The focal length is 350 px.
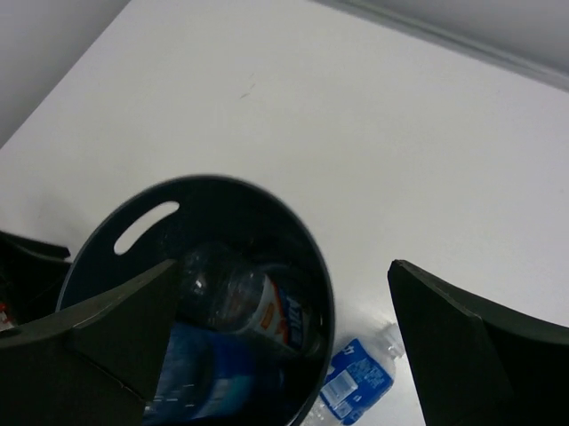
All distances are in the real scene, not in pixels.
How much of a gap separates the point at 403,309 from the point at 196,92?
1.808ft

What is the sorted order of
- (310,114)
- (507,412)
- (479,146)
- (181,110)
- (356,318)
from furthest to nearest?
(181,110) > (310,114) > (479,146) > (356,318) > (507,412)

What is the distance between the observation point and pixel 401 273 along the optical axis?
0.441 ft

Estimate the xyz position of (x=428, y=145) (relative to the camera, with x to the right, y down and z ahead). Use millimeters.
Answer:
(191, -99, 482)

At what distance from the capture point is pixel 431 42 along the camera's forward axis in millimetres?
535

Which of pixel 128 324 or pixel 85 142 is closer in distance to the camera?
pixel 128 324

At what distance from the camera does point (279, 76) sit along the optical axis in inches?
22.21

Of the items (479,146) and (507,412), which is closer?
(507,412)

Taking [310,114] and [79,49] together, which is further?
[79,49]

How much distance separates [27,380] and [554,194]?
1.750 ft

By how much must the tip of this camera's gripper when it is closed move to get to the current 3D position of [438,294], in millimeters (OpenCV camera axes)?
(46, 1, -47)

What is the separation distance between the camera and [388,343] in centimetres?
41.2

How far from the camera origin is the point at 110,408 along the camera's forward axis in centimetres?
9.0

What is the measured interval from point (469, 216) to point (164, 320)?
1.376ft

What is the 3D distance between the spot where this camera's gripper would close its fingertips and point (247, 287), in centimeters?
19.5

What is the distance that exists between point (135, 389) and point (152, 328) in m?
0.019

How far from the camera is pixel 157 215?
0.966ft

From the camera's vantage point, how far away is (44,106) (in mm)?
638

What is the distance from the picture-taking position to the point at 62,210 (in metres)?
0.556

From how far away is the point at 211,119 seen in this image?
0.561 meters

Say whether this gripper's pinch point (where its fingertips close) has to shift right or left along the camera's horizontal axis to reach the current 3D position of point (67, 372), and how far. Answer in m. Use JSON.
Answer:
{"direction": "left", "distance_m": 0.044}

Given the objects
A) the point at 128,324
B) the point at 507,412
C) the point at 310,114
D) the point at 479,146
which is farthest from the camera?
the point at 310,114

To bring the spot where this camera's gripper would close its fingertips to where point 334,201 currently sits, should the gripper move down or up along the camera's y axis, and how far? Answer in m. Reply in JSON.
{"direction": "up", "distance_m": 0.044}

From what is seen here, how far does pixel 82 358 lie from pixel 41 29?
843 millimetres

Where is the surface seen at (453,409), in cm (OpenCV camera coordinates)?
(4.4, 5.2, 9.3)

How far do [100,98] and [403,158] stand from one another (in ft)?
1.741

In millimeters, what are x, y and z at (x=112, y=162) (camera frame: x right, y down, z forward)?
(-292, -89, 569)
